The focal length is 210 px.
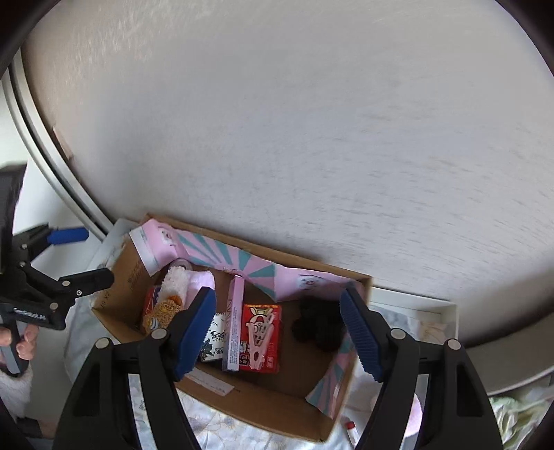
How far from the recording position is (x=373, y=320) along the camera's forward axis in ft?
0.267

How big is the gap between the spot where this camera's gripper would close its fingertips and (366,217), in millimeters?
108

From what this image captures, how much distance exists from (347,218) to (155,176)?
0.232 metres

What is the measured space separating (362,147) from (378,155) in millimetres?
14

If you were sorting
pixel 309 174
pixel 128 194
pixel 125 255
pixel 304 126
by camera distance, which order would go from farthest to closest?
pixel 128 194
pixel 125 255
pixel 309 174
pixel 304 126

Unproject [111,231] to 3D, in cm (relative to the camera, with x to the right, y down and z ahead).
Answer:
(-36.3, -0.7, 36.3)

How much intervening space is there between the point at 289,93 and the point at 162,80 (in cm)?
11.2

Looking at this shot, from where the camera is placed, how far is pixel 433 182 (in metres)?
0.125

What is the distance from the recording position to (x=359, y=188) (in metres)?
0.158

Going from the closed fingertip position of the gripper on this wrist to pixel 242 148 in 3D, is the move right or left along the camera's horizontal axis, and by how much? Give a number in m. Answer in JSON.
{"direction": "left", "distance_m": 0.030}

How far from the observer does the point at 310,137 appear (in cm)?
13.8

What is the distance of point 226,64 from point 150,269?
280mm

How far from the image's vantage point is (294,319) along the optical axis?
0.256 m

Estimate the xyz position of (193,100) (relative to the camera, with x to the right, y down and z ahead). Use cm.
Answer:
(-6.8, -10.8, 13.7)

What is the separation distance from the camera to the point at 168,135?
17.3 cm

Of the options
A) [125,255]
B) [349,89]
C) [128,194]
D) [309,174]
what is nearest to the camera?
[349,89]

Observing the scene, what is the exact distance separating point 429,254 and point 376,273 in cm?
7.7

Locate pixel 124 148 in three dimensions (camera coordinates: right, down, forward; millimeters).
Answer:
(-196, -111, 205)

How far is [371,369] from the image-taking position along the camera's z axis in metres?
0.066

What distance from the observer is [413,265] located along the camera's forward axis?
0.208 meters

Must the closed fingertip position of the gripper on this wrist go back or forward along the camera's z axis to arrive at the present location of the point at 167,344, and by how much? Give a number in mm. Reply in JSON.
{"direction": "back", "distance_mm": 62}

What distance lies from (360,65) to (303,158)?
0.083 meters

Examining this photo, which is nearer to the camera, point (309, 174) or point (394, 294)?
point (309, 174)

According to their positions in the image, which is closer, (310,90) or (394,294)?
(310,90)

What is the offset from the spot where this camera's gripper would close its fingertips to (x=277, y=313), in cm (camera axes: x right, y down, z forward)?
(-0.1, 5.3, 10.4)

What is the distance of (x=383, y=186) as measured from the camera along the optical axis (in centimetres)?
14.7

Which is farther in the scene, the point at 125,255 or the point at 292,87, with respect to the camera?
the point at 125,255
